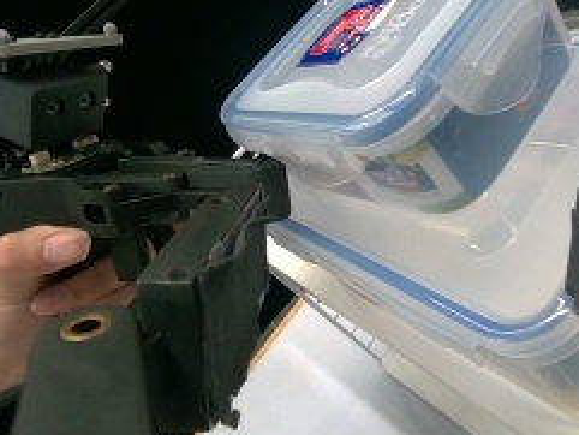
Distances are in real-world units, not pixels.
Prompt: dist point (x=392, y=368) to point (x=503, y=349)? Answer in a sentence.
Response: It's about 36.7 cm.

Prompt: Let me know the depth of point (x=359, y=407). Answer in a sentence.
Response: The depth is 49.8 cm.

Prompt: How far does the camera sit from point (x=520, y=407)? Answer in a sentence.
Response: The camera is 18.1 cm from point (x=520, y=407).

Prompt: the depth at point (x=392, y=368)? Tell me briefly.
Response: Close to 48.4 cm.

Prompt: Depth comparison between point (x=215, y=409) and point (x=488, y=330): which is farther? Answer in a sentence.
Response: Point (x=488, y=330), it's more distant.

Prompt: Taking depth into account, what's the distance between point (x=359, y=407) and point (x=488, y=330)? Tell me briefly.
Response: Straight line: 38.9 cm.

Prompt: How much distance separates the camera from point (x=503, y=349)? Answer in a sentence.
Response: It's roughly 13.5 cm from the lens.

Prompt: How far from the camera would you say point (x=539, y=205) is? Answer in a sentence.
Response: I'd say 15.3 cm.

